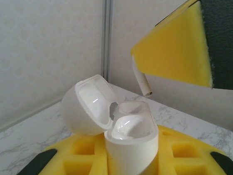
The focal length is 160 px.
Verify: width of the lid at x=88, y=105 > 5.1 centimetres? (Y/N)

N

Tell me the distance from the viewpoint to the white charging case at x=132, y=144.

Somewhere near 5.5 centimetres.

